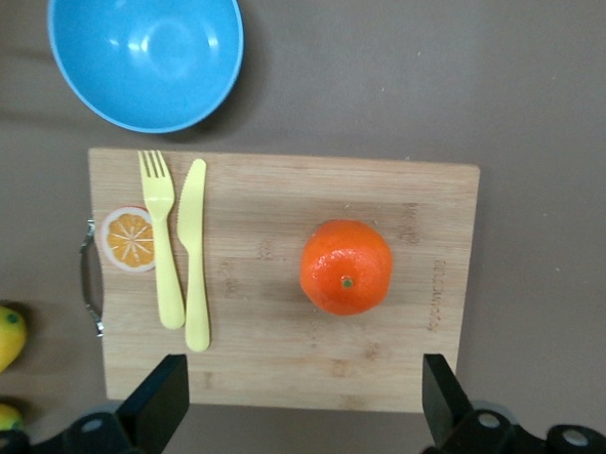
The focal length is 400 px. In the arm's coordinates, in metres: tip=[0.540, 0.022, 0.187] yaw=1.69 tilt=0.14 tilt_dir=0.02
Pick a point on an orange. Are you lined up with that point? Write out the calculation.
Orange: at (348, 266)
Where the gripper would land: (320, 254)
Offset right in the picture ≈ 0.020 m
Offset up in the picture ≈ -0.008 m
Picture right, in the arm's axes = (cos(yaw), sin(yaw)) = (cos(1.69), sin(1.69)) = (-0.119, 0.993)
Picture up, in the arm's axes = (-sin(yaw), cos(yaw)) = (-0.993, -0.119)
Move = offset right × picture right + offset up × picture up = 0.020 × (-0.119, 0.993) + (-0.008) × (-0.993, -0.119) = (0.006, 0.021) m
Goal = tip + move = (0.540, 0.022) + (0.006, 0.021) = (0.546, 0.043) m
Length of the move = √(0.006² + 0.021²) = 0.022 m
Lined up (within 0.02 m)? 0.022 ≥ 0.02, so no
